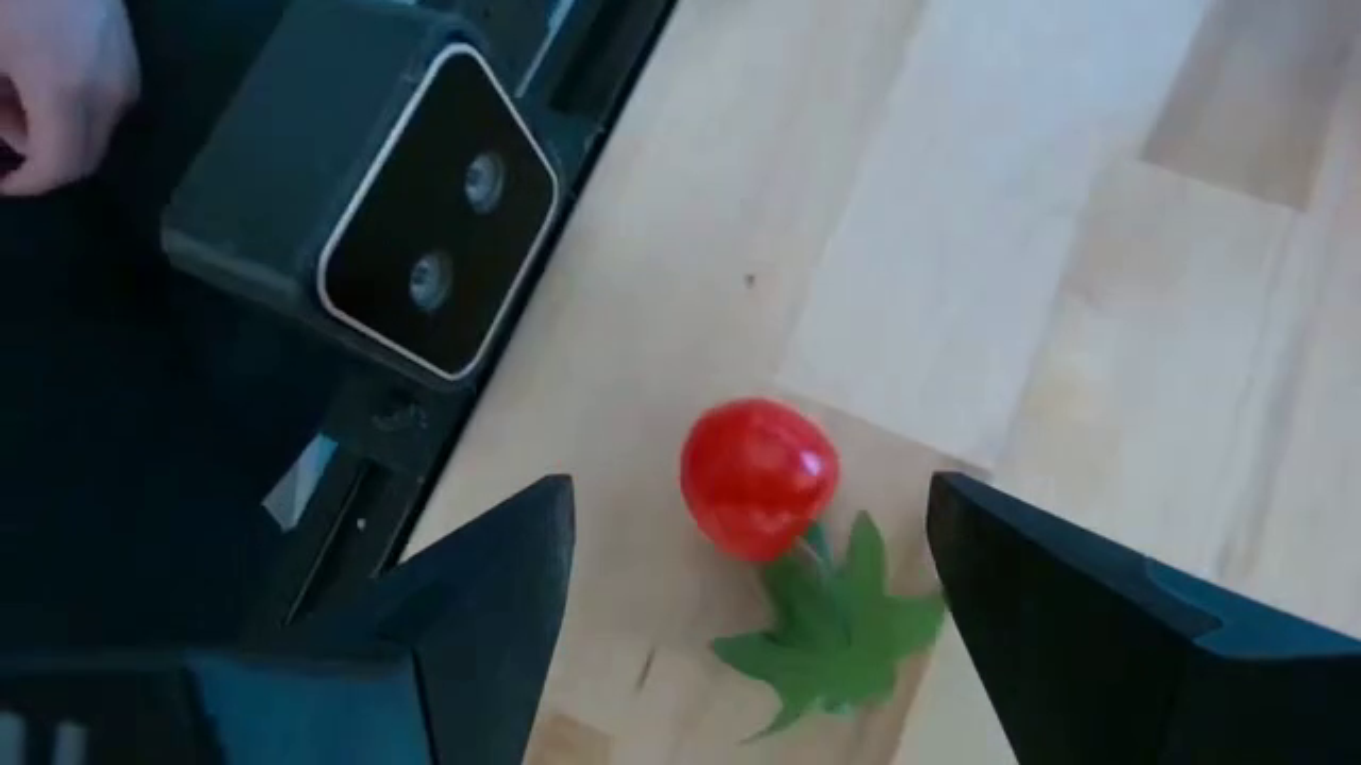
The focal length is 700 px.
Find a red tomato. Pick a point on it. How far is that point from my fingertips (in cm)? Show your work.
Where the fingertips would meet: pixel (756, 505), depth ≈ 10.9 cm
Red tomato: pixel (758, 457), depth ≈ 11.1 cm
Ahead = object depth - fingertip depth = 11.1 - 10.9 = 0.2 cm
Right of the fingertips ≈ 0.1 cm
Down from the fingertips ≈ -0.7 cm
Distance = sqrt(ahead^2 + right^2 + down^2) = sqrt(0.2^2 + 0.1^2 + (-0.7)^2) = 0.7 cm
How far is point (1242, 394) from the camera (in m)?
0.125
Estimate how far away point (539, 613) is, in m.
0.089
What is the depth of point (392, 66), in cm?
8.7
